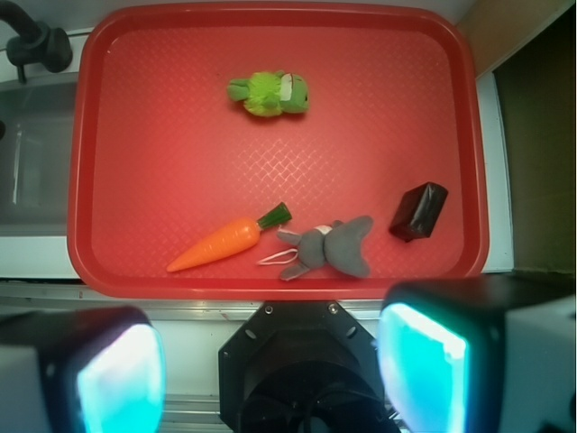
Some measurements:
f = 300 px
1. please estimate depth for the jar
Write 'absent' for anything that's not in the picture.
absent
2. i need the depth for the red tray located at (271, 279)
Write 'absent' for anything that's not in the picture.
287 millimeters
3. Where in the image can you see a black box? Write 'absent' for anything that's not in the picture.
(417, 211)
